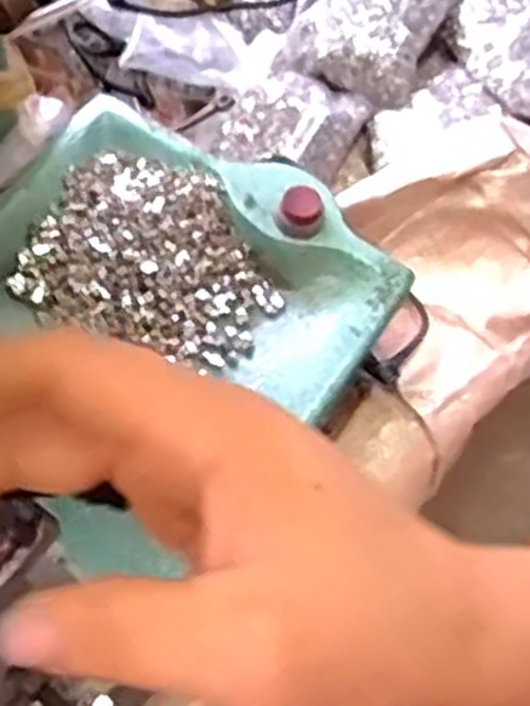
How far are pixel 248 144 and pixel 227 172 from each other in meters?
0.07

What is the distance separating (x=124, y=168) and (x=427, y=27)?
0.23m

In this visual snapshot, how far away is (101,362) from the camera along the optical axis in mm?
204

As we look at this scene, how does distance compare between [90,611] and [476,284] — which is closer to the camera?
[90,611]

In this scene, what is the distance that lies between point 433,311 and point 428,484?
0.293 ft

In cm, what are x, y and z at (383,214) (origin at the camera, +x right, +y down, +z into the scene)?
(6.4, -7.7, 51.6)

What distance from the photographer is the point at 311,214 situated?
1.423 ft

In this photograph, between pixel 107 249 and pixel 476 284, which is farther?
pixel 476 284

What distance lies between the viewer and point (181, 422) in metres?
0.20

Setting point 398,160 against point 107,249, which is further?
point 398,160

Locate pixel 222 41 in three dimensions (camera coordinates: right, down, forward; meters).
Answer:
(-0.024, -0.179, 0.521)

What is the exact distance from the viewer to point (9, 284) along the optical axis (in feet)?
1.39

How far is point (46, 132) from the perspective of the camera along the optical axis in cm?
44.8

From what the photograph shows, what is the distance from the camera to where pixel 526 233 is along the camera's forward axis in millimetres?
513

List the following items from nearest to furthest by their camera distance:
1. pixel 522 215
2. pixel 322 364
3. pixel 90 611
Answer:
pixel 90 611
pixel 322 364
pixel 522 215

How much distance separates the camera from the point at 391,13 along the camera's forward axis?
1.840ft

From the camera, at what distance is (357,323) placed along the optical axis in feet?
1.40

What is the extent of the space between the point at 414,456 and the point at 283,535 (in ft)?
0.92

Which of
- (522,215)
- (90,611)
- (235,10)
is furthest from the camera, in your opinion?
(235,10)

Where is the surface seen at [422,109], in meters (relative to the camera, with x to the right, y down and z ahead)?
(0.092, -0.144, 0.551)

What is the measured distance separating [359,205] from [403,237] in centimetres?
3.0

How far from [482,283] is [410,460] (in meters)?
0.11

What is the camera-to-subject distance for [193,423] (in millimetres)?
202
